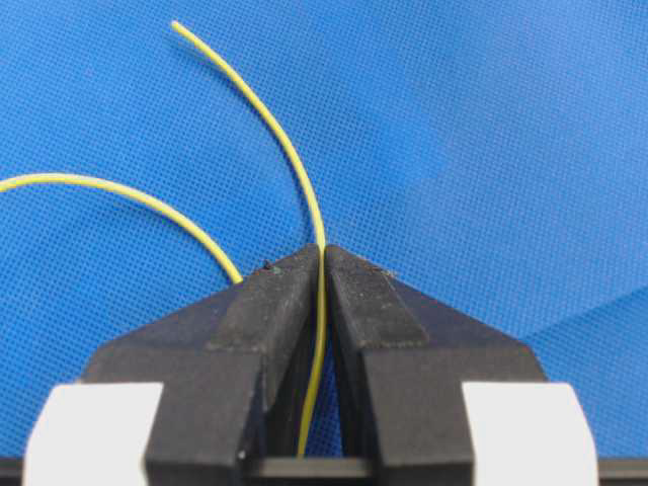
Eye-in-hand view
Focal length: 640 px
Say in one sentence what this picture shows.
The picture shows dark gripper jaws closed around a thin yellow strand over a blue surface.
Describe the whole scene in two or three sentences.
A gripper with two dark jaws, each with a white patch, reaches in from the bottom of the view. A thin yellow wire-like strand runs between the jaws, and another yellow length curves in from the left. Everything is set against a blue, textured fabric-like surface.
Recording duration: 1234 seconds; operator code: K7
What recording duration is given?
1234 seconds
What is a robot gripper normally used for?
Grasping and holding objects
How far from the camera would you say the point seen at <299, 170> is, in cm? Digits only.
14.8
